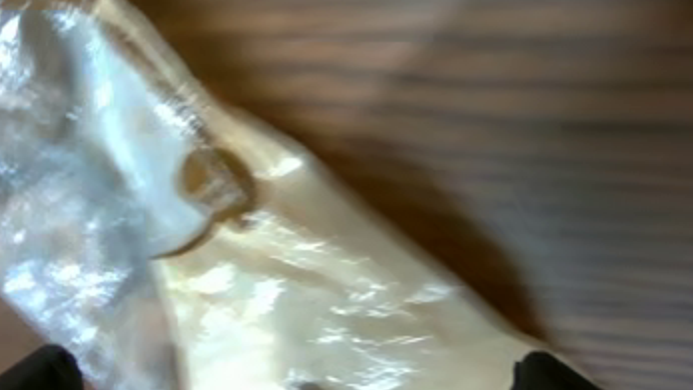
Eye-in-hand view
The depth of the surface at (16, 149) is 7 in.
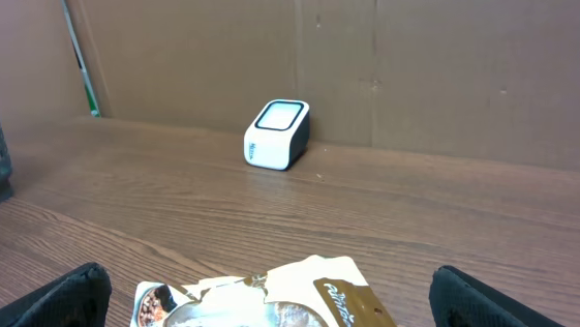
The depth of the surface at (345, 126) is 26 in.
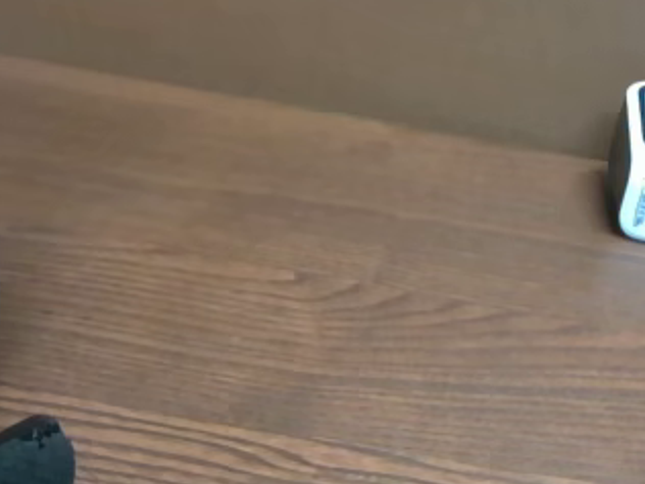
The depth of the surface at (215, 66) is 26 in.
